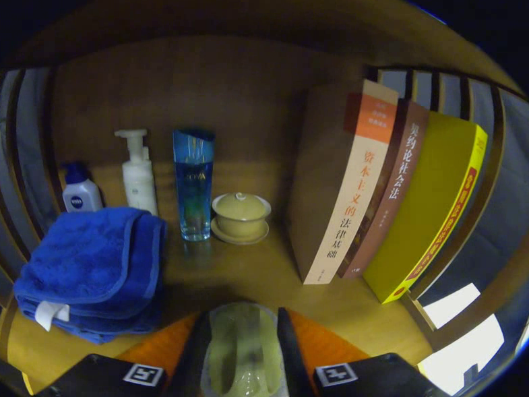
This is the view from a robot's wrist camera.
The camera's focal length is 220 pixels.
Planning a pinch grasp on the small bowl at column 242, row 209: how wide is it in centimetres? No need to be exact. Width-wise, the small bowl at column 242, row 209 comes in at 8 cm.
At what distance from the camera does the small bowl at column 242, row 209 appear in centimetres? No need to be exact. Seen from the camera, the small bowl at column 242, row 209 lies at a depth of 33 cm.
